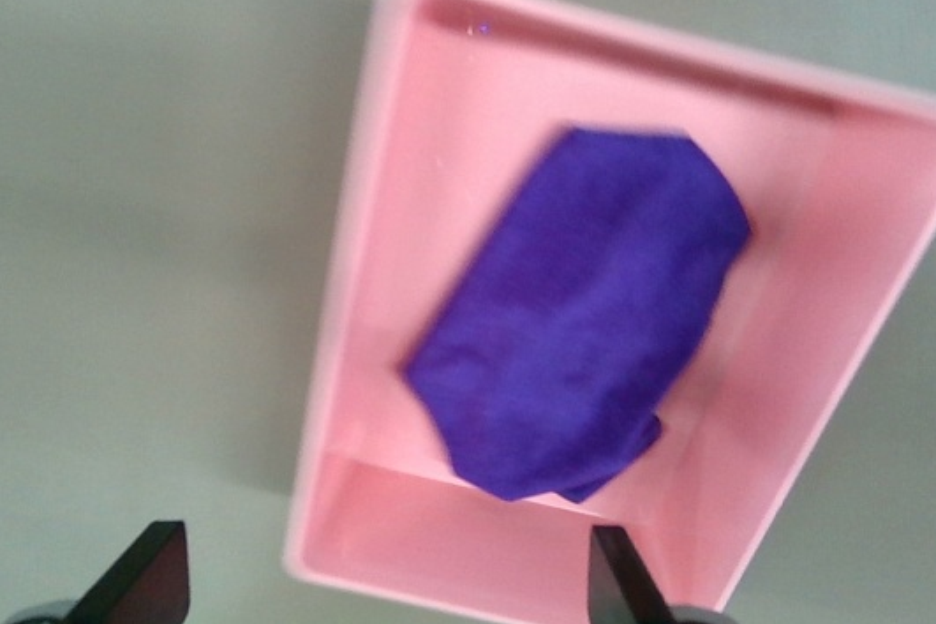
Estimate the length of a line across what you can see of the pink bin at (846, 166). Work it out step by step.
True size ≈ 28.2 cm
Edges: (332, 265), (842, 393)
Apparent size = √((842 − 332)² + (393 − 265)²) = 526 px
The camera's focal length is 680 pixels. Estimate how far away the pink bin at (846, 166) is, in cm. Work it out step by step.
Distance = focal length × true size ÷ apparent size = 680 × 28.2 ÷ 526 = 36.5 cm
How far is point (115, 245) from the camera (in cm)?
42.2
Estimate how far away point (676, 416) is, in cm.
44.8
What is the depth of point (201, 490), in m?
0.496
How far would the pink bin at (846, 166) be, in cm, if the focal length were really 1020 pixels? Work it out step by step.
Distance = focal length × true size ÷ apparent size = 1020 × 28.2 ÷ 526 = 54.7 cm
